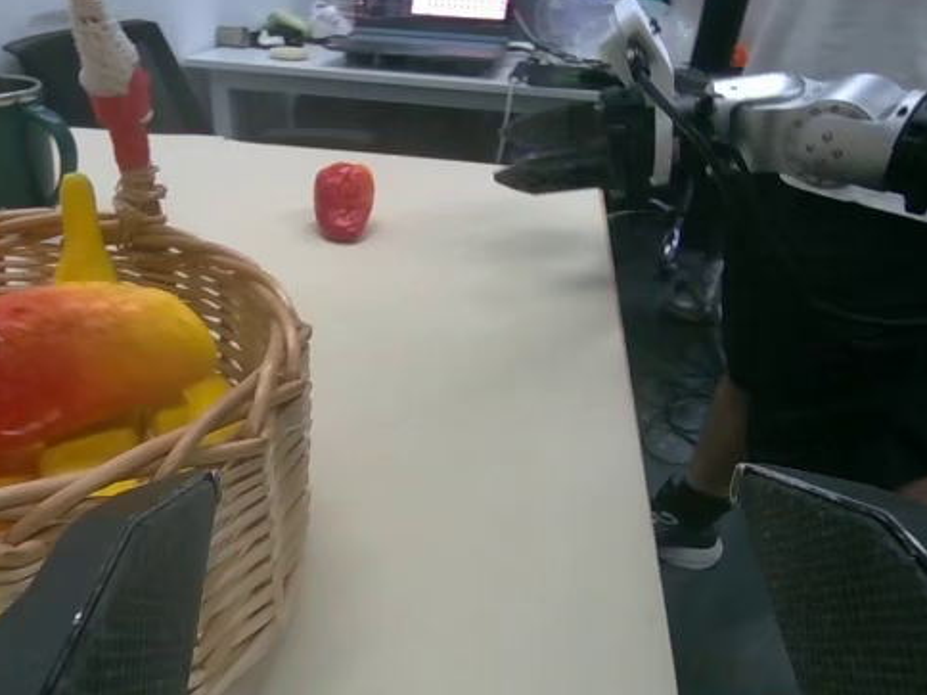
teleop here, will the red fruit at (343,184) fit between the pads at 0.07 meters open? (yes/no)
Yes
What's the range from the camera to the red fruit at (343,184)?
55.9 centimeters from the camera.
